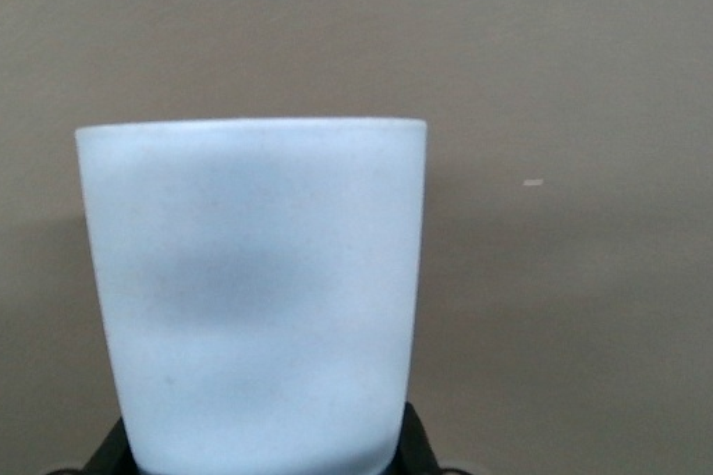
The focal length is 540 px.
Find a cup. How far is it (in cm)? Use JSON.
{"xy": [254, 240], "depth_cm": 10.1}
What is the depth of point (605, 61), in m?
0.265
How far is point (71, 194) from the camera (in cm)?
24.6
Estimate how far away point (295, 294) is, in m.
0.107
